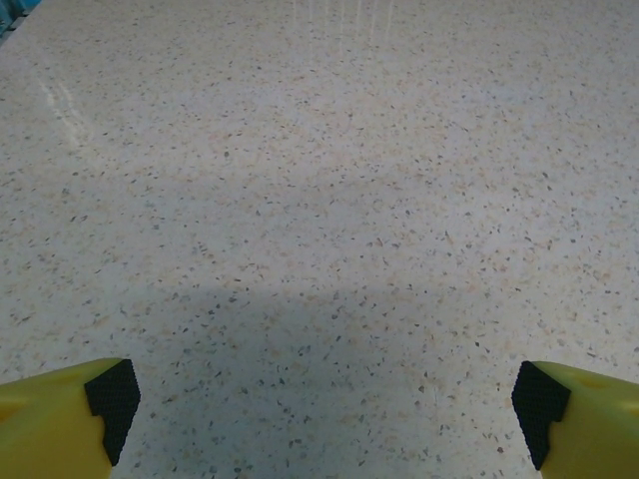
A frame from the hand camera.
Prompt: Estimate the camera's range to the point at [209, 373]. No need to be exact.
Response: Approx. 0.18 metres

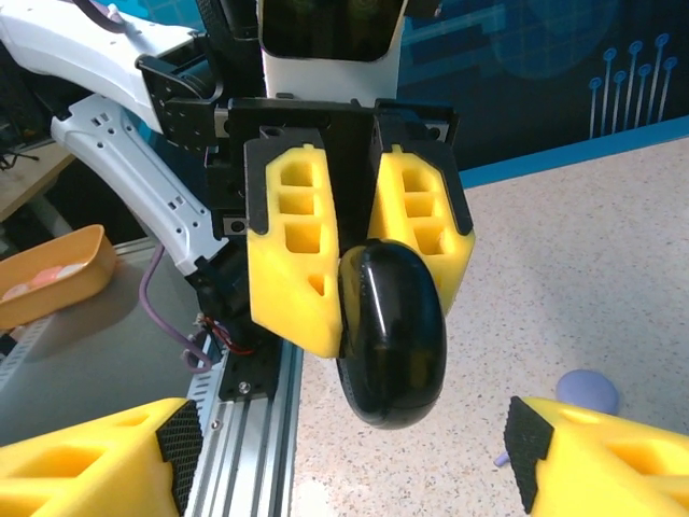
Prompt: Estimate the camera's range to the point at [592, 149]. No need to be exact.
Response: Approx. 0.70 metres

